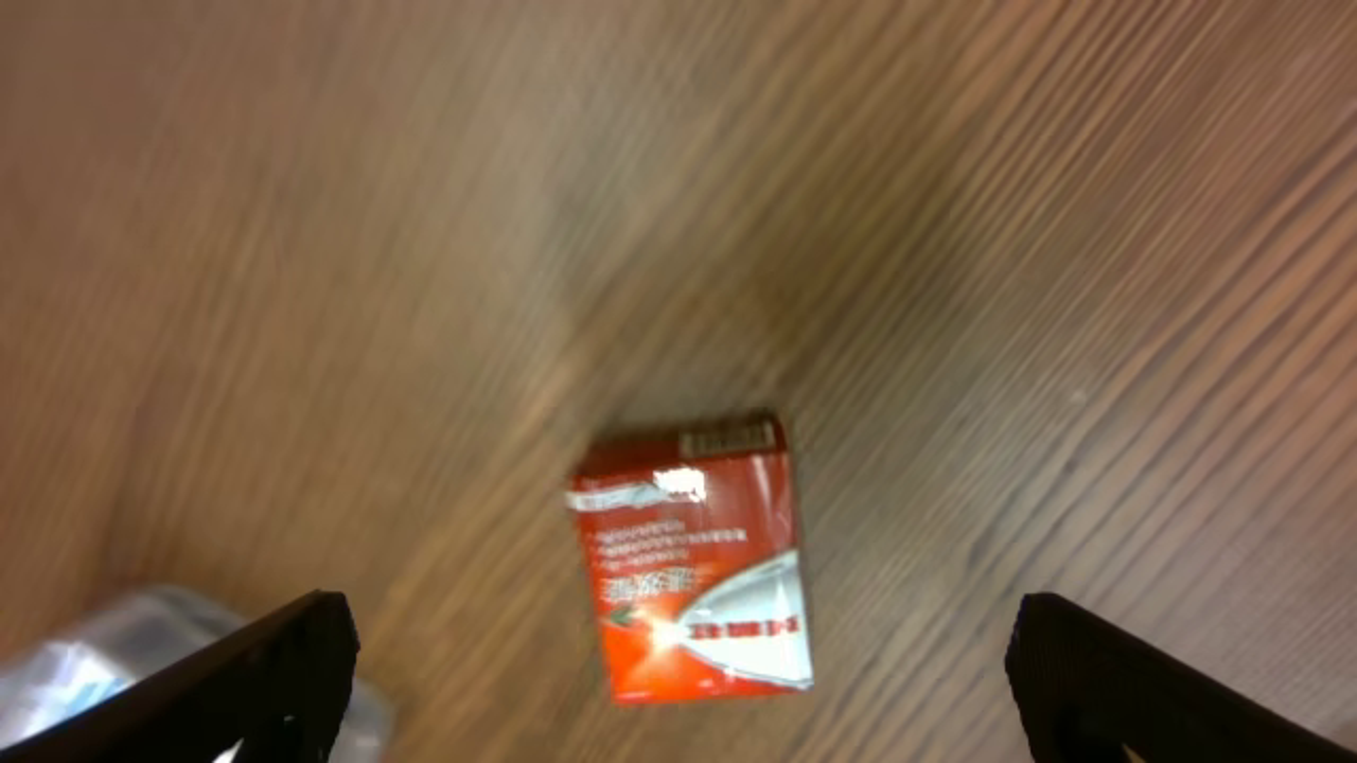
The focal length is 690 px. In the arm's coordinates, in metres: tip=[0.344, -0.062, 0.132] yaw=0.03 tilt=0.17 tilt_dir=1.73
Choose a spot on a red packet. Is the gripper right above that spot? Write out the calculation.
Red packet: pixel (681, 499)
Going straight down, the gripper lands at: (683, 365)
Offset right in the picture ≈ 0.000 m
Offset up in the picture ≈ -0.036 m
Picture right, in the arm's axes = (cos(yaw), sin(yaw)) = (cos(0.03), sin(0.03)) = (1.000, 0.030)
Picture up, in the arm's axes = (-sin(yaw), cos(yaw)) = (-0.030, 1.000)
Move = offset right × picture right + offset up × picture up = 0.000 × (1.000, 0.030) + (-0.036) × (-0.030, 1.000) = (0.001, -0.036) m
Goal = tip + move = (0.344, -0.062) + (0.001, -0.036) = (0.345, -0.098) m
Length of the move = √(0.001² + (-0.036)²) = 0.036 m
Lined up (within 0.02 m)? 0.036 ≥ 0.02, so no
